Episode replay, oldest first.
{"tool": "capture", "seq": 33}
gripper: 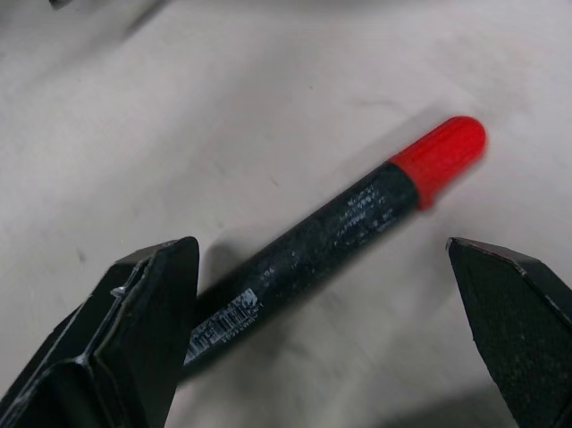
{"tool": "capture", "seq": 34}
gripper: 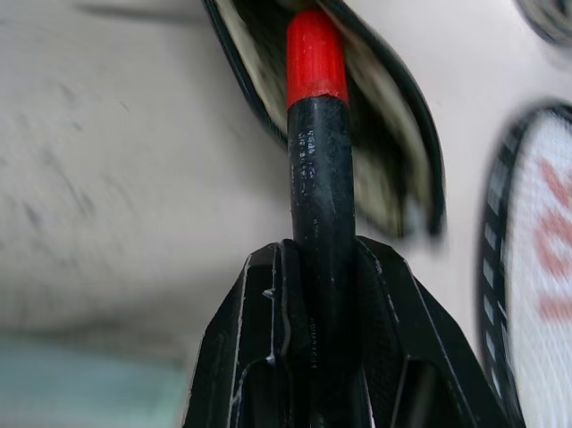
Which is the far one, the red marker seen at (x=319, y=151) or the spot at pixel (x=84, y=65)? spot at pixel (x=84, y=65)
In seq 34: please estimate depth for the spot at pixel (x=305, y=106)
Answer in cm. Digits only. 9.4
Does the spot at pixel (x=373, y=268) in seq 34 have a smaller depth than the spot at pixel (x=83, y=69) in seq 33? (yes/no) Yes
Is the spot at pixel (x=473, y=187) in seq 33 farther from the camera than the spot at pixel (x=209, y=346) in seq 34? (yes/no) Yes
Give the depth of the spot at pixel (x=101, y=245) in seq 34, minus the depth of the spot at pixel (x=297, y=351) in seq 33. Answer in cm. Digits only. 2.6
